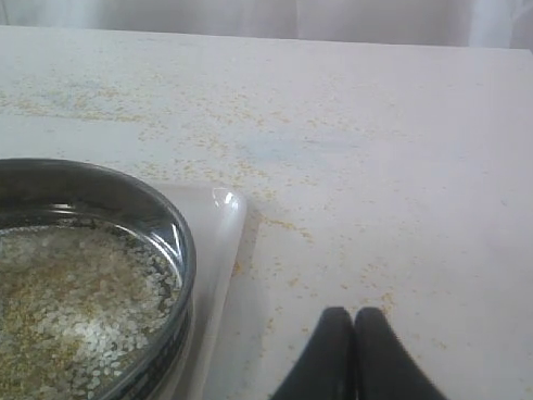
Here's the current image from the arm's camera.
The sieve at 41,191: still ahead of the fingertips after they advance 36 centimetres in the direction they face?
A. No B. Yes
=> A
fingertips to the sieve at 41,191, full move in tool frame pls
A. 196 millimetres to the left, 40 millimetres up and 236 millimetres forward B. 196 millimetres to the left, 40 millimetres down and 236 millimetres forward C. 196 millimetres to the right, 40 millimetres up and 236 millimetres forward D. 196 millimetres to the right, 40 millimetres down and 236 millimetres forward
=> B
